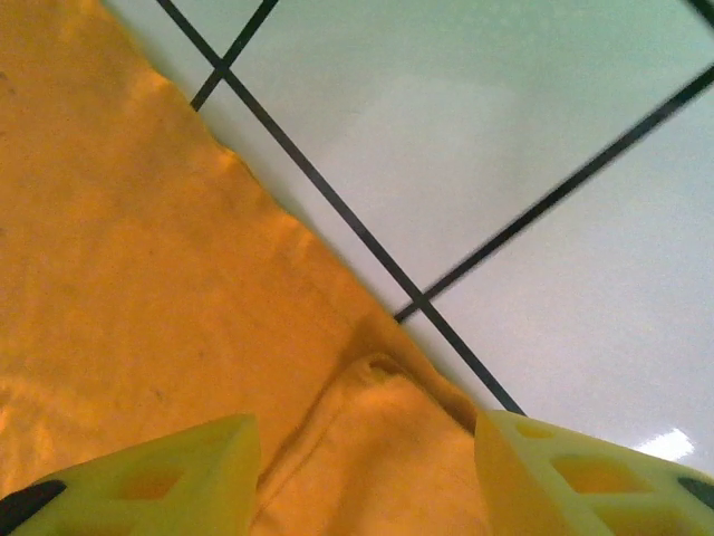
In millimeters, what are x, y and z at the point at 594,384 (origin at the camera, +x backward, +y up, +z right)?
(-130, -33, 70)

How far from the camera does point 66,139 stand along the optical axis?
0.171 meters

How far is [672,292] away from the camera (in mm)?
117

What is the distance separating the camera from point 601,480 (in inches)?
2.77

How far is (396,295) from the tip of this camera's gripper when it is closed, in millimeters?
58

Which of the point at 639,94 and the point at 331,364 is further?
the point at 331,364

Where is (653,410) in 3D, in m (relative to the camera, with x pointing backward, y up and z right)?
(-0.126, -0.040, 0.086)

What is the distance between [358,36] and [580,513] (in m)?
0.126

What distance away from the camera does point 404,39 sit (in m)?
0.124

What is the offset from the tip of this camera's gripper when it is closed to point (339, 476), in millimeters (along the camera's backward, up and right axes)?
(-74, -43, -9)

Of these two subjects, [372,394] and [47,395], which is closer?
[372,394]

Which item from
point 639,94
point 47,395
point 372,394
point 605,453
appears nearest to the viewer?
point 605,453

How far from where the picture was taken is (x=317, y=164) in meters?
0.141

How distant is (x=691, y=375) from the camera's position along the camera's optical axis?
0.121m

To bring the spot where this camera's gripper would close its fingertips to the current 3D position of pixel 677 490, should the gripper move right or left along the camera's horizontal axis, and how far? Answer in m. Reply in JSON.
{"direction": "right", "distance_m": 0.042}

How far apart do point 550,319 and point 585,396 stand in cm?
2.6

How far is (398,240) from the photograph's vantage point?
13.9 cm

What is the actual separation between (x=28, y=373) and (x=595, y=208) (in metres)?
0.253

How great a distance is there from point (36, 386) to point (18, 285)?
52 millimetres

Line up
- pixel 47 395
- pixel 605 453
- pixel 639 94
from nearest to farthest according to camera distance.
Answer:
1. pixel 605 453
2. pixel 639 94
3. pixel 47 395

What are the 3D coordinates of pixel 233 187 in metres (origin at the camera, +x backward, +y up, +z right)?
(-0.152, 0.030, -0.043)

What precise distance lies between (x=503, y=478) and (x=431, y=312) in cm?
6.9

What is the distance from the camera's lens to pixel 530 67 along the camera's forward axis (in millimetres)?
115

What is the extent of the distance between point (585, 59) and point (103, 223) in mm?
177

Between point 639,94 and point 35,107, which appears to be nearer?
point 639,94

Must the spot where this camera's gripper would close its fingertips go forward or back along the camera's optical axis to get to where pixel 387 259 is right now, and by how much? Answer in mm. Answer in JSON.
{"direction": "forward", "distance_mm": 48}

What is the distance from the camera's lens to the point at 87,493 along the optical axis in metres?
0.062
